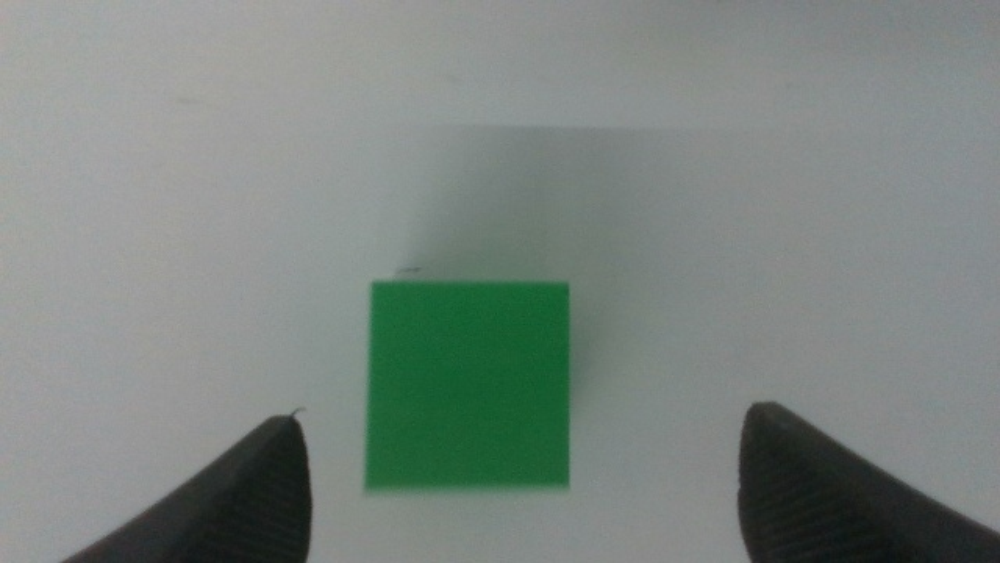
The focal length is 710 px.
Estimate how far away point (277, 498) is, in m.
0.105
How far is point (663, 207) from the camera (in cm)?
23.3
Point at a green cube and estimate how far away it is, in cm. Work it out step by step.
Position in the image: (467, 385)
Edge pixels: (466, 488), (469, 280)
Size in the image = sqrt((469 - 466)^2 + (488 - 280)^2) = 208 px
True size ≈ 5.1 cm
Depth = focal length * true size / size in the image = 710 * 5.1 / 208 = 17.4 cm
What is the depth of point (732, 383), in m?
0.230
